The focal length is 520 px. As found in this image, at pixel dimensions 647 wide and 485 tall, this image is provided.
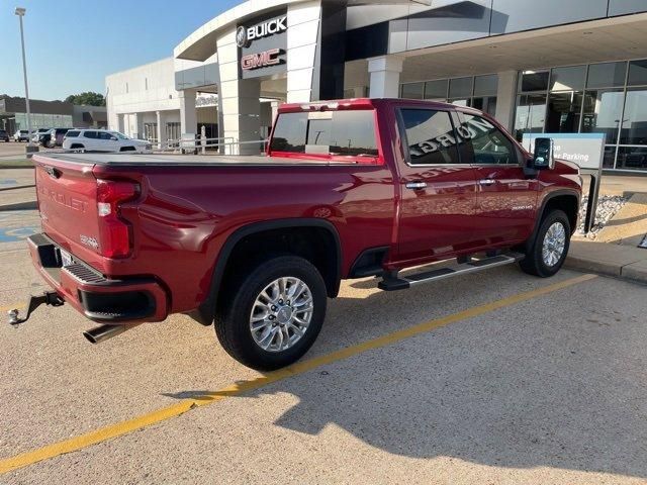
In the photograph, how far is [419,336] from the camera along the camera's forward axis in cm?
441

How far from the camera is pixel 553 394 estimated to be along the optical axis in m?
3.49

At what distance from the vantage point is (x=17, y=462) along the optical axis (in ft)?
8.86

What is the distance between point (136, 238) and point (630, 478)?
115 inches

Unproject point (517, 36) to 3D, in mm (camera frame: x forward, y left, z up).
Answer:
(12219, -4562, 4848)

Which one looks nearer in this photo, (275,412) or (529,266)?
(275,412)

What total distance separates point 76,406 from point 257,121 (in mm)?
18574

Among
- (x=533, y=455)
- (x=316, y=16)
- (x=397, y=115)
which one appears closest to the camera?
(x=533, y=455)

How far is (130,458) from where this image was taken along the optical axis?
276 cm

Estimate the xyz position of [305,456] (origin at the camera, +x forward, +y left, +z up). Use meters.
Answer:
(2.81, 0.10, -1.16)

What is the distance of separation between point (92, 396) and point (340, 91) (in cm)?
1380

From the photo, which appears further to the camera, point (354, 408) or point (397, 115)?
point (397, 115)

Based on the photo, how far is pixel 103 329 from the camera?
131 inches

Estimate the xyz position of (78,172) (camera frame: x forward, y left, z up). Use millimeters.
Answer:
(3062, 1448, 415)

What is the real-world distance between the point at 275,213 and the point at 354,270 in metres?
1.03

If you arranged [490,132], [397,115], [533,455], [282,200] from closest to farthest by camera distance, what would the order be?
[533,455], [282,200], [397,115], [490,132]

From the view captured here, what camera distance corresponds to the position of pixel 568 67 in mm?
17656

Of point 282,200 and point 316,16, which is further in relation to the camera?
point 316,16

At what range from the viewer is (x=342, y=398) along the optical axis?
11.2 feet

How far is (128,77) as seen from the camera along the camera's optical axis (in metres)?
55.1

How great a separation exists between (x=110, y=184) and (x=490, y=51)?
14.6 metres

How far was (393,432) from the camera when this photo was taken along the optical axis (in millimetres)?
3037

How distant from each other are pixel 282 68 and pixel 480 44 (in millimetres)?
6267
